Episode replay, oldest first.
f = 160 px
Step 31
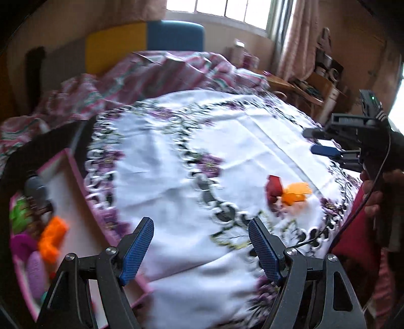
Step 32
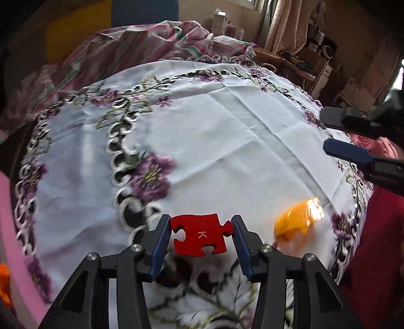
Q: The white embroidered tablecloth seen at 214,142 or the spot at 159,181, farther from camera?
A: white embroidered tablecloth seen at 214,142
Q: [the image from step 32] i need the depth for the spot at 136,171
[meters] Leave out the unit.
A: 0.162
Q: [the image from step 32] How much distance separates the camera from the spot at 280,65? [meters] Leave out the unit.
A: 0.802
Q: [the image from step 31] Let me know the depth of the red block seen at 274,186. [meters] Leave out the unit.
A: 0.232
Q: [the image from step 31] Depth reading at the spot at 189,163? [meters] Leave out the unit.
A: 0.280
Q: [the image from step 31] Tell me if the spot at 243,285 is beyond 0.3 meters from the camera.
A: no
